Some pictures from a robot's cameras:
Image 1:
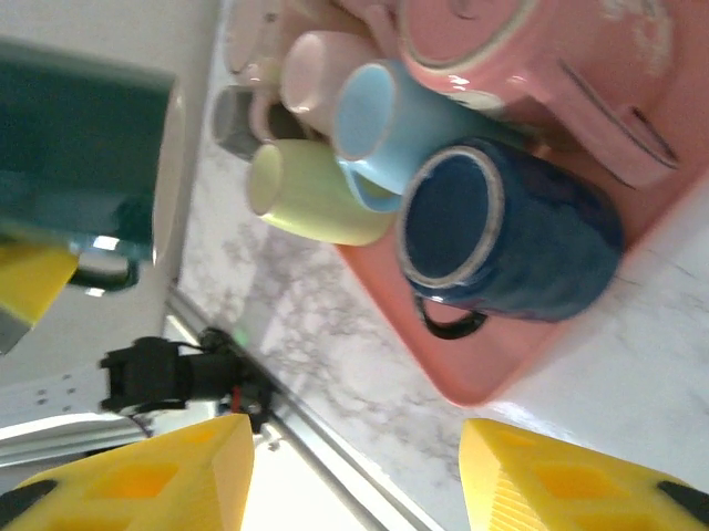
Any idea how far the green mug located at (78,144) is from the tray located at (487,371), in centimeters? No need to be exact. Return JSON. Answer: {"answer_cm": 26}
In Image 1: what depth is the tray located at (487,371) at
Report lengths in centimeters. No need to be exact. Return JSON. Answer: {"answer_cm": 29}
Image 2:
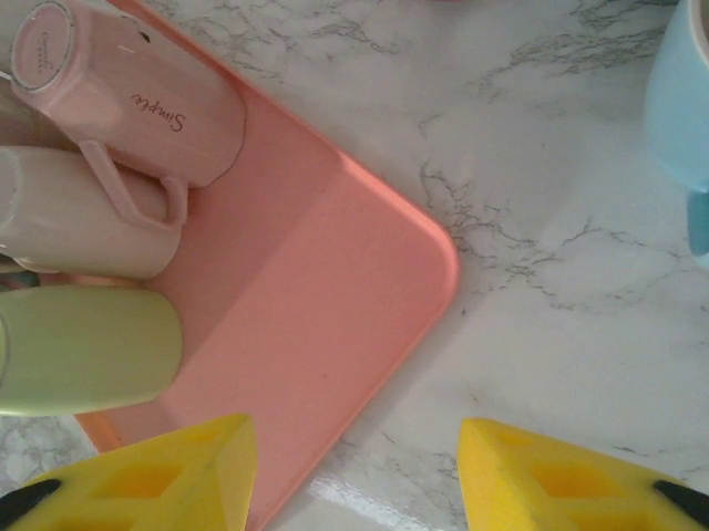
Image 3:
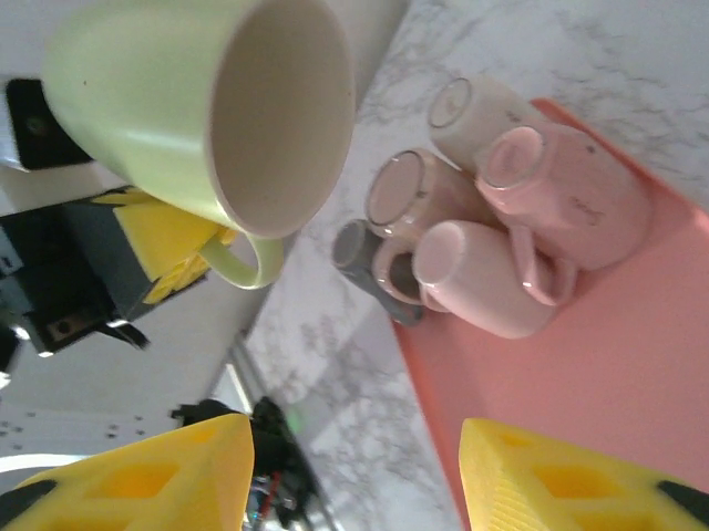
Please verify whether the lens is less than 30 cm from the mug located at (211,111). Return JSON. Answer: {"answer": true}
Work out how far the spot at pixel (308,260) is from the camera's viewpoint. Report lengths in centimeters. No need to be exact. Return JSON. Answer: {"answer_cm": 73}
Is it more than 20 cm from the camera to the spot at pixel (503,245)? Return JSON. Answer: {"answer": true}
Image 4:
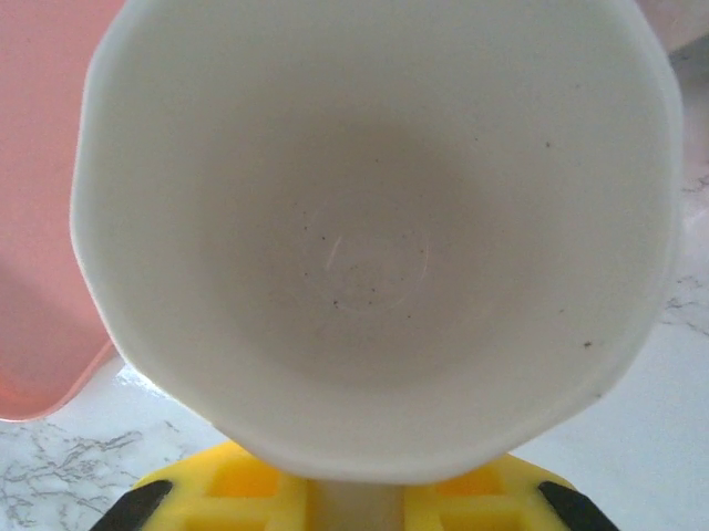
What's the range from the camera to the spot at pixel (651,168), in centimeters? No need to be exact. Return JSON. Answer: {"answer_cm": 6}
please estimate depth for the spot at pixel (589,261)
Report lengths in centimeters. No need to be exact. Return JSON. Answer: {"answer_cm": 7}
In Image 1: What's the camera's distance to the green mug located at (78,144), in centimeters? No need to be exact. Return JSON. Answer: {"answer_cm": 16}
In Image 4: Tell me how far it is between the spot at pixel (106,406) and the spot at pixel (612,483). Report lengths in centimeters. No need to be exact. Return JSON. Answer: {"answer_cm": 23}
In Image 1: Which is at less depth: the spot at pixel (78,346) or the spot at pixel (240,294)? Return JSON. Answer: {"answer": "spot at pixel (240,294)"}
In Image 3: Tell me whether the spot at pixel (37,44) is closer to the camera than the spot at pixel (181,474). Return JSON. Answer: {"answer": false}
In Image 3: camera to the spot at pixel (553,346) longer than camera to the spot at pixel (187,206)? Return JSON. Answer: {"answer": true}
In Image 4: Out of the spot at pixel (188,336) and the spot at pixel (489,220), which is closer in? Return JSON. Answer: {"answer": "spot at pixel (188,336)"}
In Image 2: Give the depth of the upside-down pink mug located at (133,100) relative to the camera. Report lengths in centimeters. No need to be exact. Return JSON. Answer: {"answer_cm": 23}
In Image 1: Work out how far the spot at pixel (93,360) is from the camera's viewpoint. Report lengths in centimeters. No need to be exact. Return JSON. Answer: {"answer_cm": 76}
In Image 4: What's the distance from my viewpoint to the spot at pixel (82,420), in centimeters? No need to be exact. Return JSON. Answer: {"answer_cm": 20}
